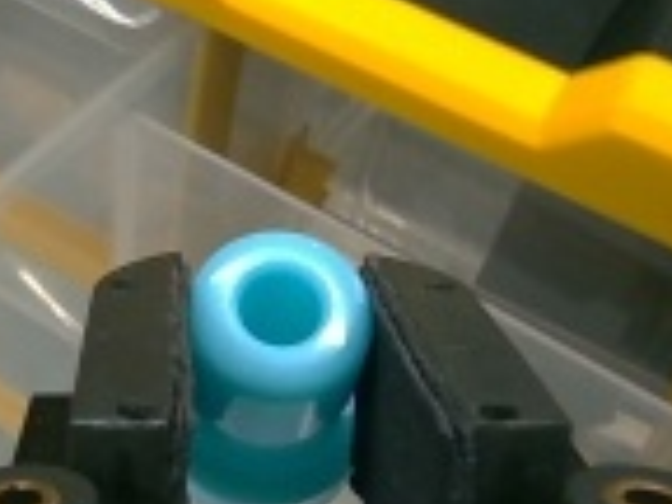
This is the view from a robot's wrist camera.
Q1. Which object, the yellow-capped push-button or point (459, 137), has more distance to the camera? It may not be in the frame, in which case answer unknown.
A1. unknown

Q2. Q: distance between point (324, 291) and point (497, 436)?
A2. ~28 millimetres.

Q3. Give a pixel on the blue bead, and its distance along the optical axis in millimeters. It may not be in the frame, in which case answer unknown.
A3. (273, 380), 94 millimetres

